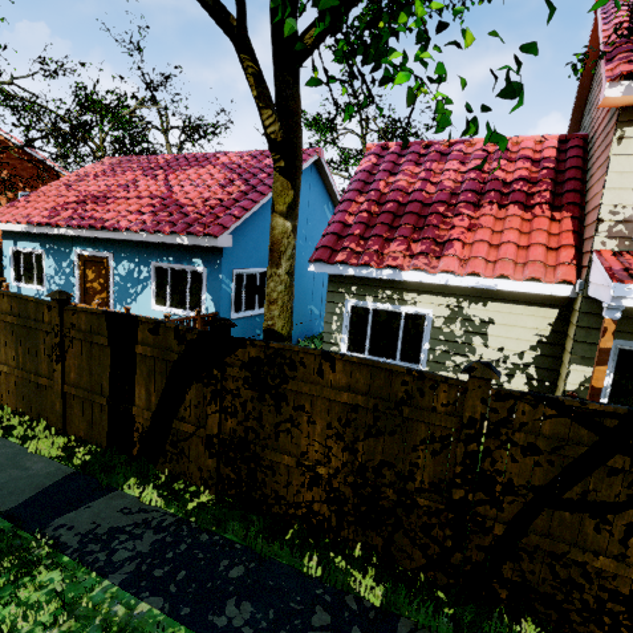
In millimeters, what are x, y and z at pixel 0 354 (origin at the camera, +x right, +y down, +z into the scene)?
(-6227, 755, 7993)

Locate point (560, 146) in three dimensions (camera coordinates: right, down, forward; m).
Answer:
(5.68, -3.96, 10.40)

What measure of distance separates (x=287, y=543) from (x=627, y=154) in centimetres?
767

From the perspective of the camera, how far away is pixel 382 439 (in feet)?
16.2

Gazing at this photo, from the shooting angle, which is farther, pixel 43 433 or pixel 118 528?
pixel 43 433

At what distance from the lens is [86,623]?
3.87m

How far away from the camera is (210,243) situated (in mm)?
10529

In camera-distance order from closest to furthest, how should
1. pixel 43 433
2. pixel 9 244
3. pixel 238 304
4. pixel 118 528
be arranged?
1. pixel 118 528
2. pixel 43 433
3. pixel 238 304
4. pixel 9 244

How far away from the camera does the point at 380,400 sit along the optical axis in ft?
16.0

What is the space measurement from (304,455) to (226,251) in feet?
23.8

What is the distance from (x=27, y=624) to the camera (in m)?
3.83

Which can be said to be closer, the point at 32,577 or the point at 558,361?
the point at 32,577

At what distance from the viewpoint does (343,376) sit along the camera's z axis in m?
5.06

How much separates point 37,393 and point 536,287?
9.46 metres

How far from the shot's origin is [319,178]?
15.9 metres

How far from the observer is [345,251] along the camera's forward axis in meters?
9.60

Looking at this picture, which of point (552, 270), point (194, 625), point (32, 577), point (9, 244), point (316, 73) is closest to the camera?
point (316, 73)

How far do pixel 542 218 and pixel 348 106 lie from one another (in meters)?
6.90

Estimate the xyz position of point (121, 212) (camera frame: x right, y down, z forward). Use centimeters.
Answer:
(-602, -319, 1283)

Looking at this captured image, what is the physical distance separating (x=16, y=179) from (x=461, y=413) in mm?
32797

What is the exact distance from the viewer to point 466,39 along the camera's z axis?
2.65 metres

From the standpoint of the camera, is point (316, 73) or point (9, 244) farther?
point (9, 244)

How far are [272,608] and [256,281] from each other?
9663mm
